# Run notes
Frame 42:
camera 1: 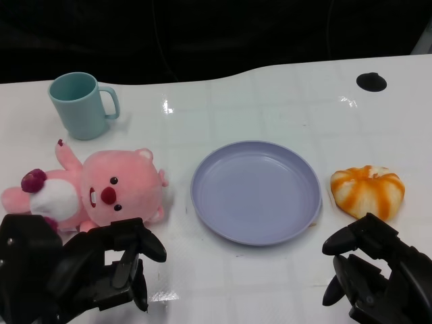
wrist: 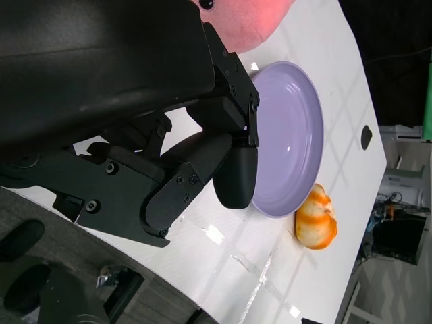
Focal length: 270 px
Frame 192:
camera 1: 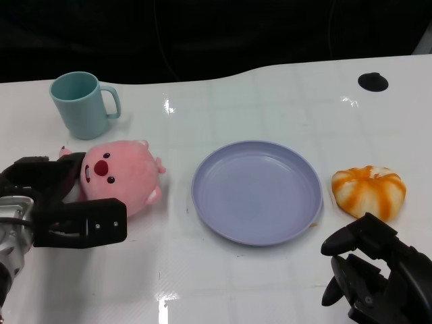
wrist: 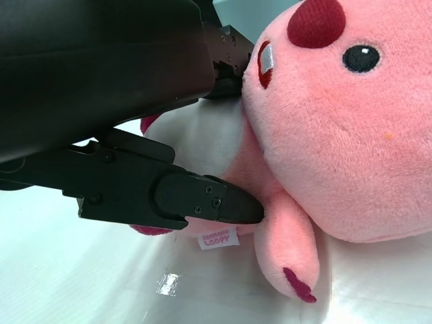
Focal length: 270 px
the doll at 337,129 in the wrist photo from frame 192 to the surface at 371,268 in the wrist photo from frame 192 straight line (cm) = 7.1
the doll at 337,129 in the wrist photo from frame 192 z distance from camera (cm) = 8.1
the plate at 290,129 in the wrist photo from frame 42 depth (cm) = 38.7
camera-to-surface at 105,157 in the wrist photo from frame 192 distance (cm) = 7.7
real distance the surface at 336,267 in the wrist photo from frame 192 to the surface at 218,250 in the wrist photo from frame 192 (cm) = 6.0
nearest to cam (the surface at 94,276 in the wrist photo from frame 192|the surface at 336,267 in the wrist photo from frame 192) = surface at 336,267 in the wrist photo from frame 192
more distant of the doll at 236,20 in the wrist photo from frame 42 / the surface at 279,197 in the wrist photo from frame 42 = surface at 279,197 in the wrist photo from frame 42
